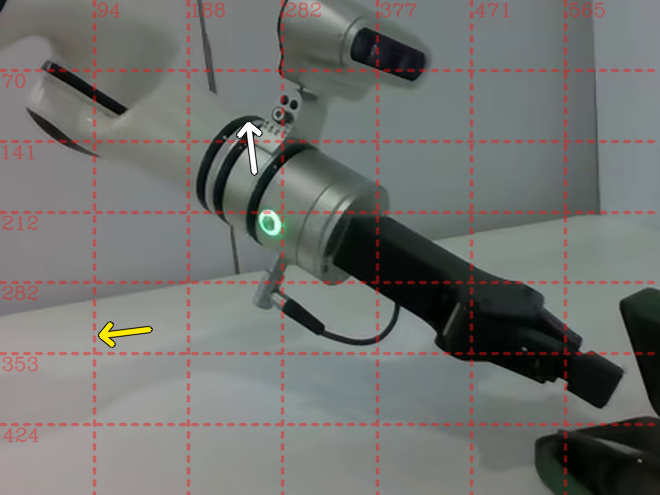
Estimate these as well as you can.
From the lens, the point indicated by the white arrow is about 48.6 cm away.
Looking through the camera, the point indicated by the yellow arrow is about 75.2 cm away.
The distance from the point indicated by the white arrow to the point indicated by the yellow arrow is 32.9 cm.
